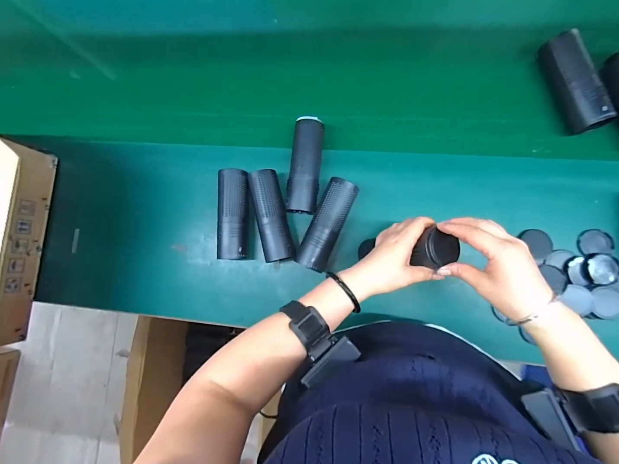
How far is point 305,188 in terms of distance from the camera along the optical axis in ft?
1.71

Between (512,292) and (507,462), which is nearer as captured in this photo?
(507,462)

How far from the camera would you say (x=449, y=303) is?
0.60m

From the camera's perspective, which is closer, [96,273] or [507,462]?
[507,462]

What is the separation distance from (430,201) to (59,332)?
169.6 cm

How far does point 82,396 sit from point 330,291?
5.147ft

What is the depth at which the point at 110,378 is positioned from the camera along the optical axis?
1.35 meters

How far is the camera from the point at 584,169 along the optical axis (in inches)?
20.14

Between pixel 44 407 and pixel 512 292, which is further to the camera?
pixel 44 407

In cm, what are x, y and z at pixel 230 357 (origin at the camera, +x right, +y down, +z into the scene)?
(-8.2, 13.1, 31.1)

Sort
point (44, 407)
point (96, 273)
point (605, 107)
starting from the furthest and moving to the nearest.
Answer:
point (44, 407) → point (96, 273) → point (605, 107)

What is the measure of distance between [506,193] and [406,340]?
35.8 cm

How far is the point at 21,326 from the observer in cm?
60.4

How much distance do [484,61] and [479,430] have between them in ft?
2.00

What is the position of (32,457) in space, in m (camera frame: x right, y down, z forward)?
(-1.266, 1.029, 1.369)

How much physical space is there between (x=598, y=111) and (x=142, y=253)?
84.9cm

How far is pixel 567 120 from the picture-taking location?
502mm

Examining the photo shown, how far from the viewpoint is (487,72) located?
1.804 feet

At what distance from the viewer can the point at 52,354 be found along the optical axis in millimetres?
1389

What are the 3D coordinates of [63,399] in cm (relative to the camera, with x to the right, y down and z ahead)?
(-110.5, 75.3, 134.5)

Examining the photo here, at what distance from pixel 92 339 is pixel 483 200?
160.8cm

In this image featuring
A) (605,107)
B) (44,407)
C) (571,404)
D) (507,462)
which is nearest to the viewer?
(507,462)

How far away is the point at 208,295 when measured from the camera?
22.98 inches
